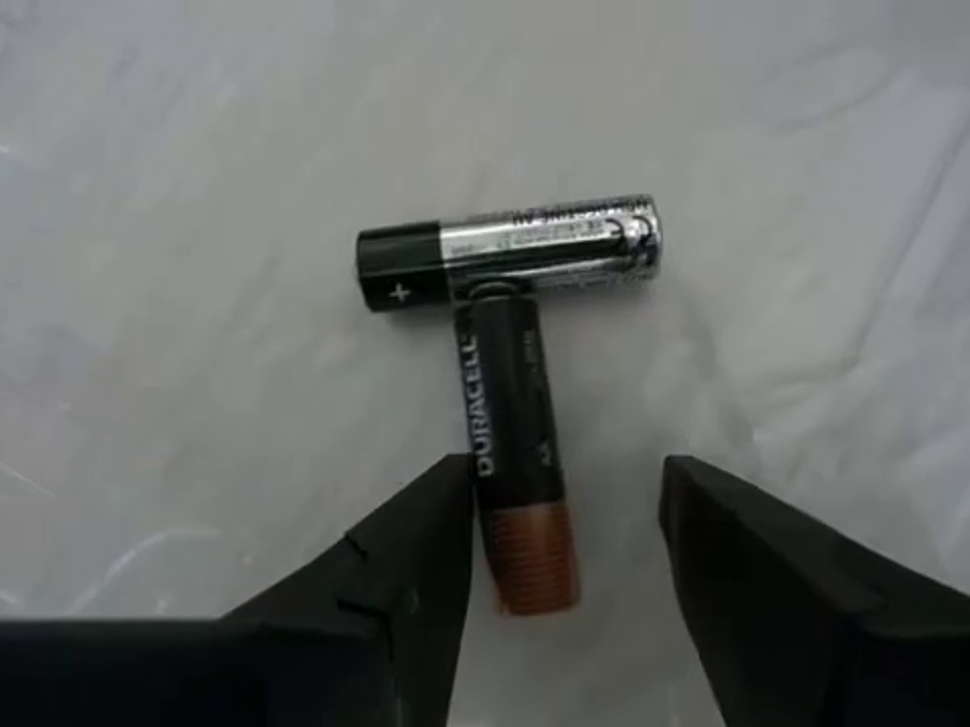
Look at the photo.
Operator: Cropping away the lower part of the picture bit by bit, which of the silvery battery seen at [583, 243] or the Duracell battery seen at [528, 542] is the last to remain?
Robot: the silvery battery
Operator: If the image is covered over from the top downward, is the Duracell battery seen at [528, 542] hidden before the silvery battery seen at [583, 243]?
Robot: no
